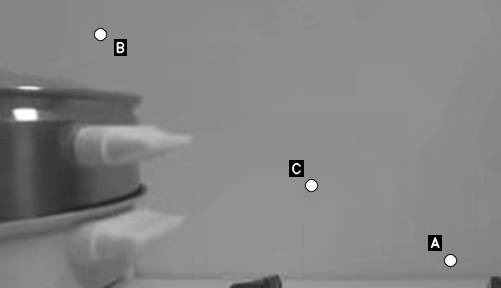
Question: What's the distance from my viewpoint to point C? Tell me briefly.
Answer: Maybe 70.0 centimeters.

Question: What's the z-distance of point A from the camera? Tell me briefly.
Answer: Maybe 67.5 centimeters.

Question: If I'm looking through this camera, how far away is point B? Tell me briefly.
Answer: It's about 73.3 centimeters away.

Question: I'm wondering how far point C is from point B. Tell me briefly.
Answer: I get 32.2 centimeters.

